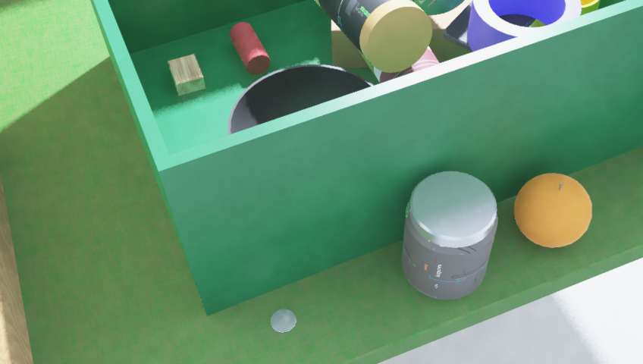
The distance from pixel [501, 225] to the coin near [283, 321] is 243mm.
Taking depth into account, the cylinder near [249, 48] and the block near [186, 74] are 80mm apart.
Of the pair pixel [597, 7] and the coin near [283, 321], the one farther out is pixel [597, 7].
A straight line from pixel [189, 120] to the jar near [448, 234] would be 367mm long.
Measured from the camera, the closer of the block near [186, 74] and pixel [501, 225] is pixel [501, 225].
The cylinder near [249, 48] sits 894mm from the camera.
